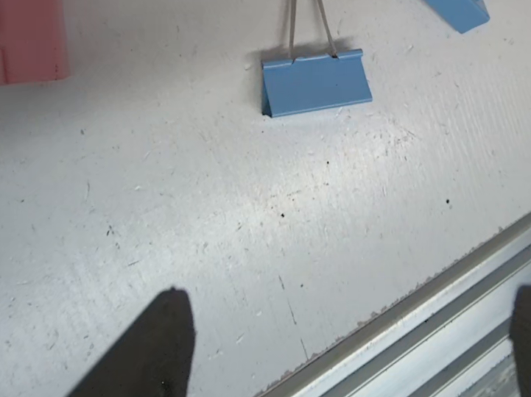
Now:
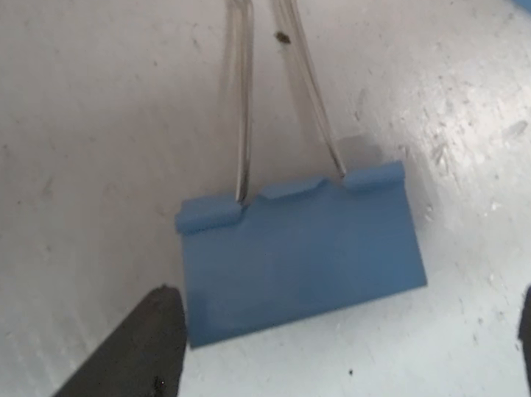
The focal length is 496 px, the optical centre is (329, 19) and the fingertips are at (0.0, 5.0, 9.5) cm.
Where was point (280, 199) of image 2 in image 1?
[308, 61]
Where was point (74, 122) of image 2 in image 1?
[211, 18]
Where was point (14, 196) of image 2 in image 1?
[178, 51]
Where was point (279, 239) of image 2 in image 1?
[307, 77]
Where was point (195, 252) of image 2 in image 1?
[268, 78]
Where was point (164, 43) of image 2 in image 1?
out of view
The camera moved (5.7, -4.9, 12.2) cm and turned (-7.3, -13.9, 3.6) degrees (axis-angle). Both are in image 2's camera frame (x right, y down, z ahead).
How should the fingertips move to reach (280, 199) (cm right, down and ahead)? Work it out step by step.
In image 1: (308, 61)
Lens distortion: small
Corrected for the turn = (308, 61) rotated by (7.3, 13.9, -3.6) degrees = (430, -5)
Parallax in y = -5 − 199 = -204 px
Pixels from centre = -5 − 19 = -24 px
Depth = (focal length × move down − pixels from centre × move ahead) / parallax = (496 × (-4.9) − (-24) × 12.2) / (-204) = (-2430.4 − (-292.8)) / (-204) = -2137.6 / (-204) = 10.5 cm
Right of the camera ≈ -1.1 cm
Down from the camera ≈ 3.6 cm
From the fingertips = (right, down, depth) − fingertips = (-1.1, 3.6, 10.5) − (0.0, 5.0, 9.5) = (-1.1, -1.4, 1.0) cm
Between the fingers? no
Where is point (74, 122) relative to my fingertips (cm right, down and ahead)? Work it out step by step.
In image 1: (211, 18)
Lens distortion: small
Corrected for the turn = (211, 18) rotated by (7.3, 13.9, -3.6) degrees = (331, -41)
Parallax in x = 331 − 74 = 257 px
Pixels from centre = 331 − 329 = 2 px
Depth = (focal length × move right − pixels from centre × move ahead) / parallax = (496 × 5.7 − 2 × 12.2) / 257 = (2827.2 − 24.4) / 257 = 2802.8 / 257 = 10.9 cm
Right of the camera ≈ -5.7 cm
Down from the camera ≈ 2.1 cm
From the fingertips = (right, down, depth) − fingertips = (-5.7, 2.1, 10.9) − (0.0, 5.0, 9.5) = (-5.7, -2.9, 1.4) cm
Between the fingers? no
